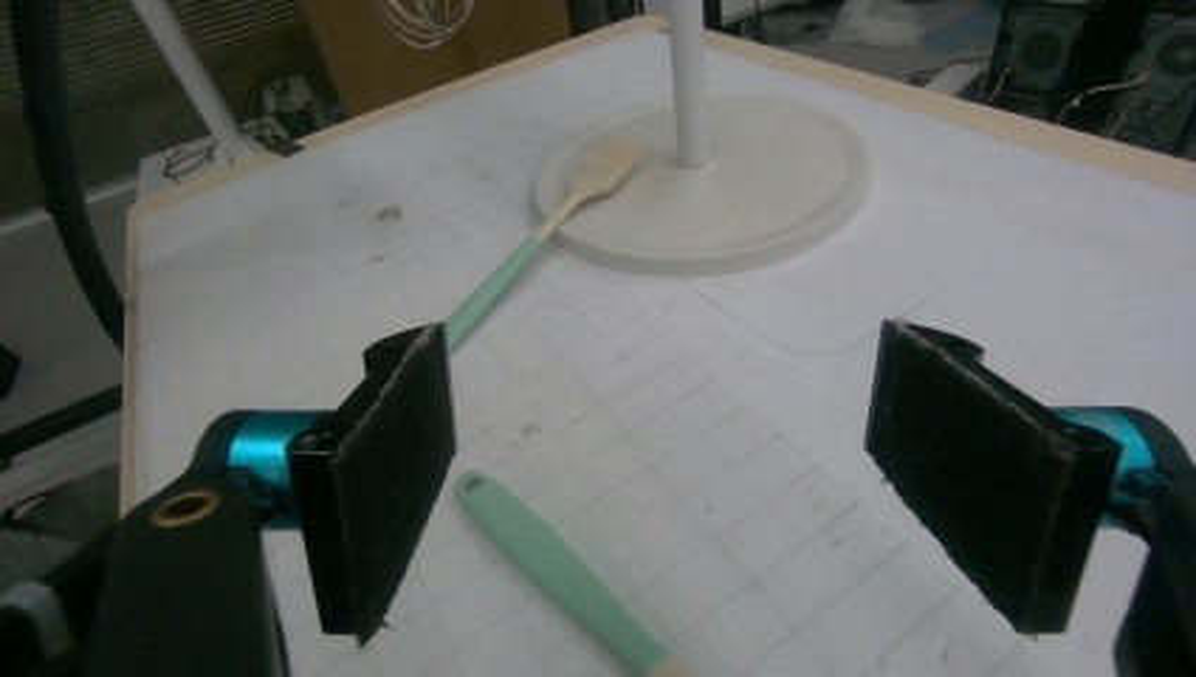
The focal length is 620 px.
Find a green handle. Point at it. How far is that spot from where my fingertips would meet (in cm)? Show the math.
Where the fingertips would meet: pixel (647, 373), depth ≈ 11.2 cm
Green handle: pixel (503, 517), depth ≈ 22.7 cm
Forward = object depth - fingertip depth = 22.7 - 11.2 = 11.5 cm
Right of the fingertips ≈ -4.4 cm
Down from the fingertips ≈ 6.0 cm
Total distance = √(forward² + right² + down²) = √(11.5² + (-4.4)² + 6.0²) = 13.7 cm
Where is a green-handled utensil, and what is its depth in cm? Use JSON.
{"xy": [605, 167], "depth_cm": 37.7}
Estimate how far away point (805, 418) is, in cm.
24.5
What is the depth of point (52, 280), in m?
1.84
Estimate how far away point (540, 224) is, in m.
0.39
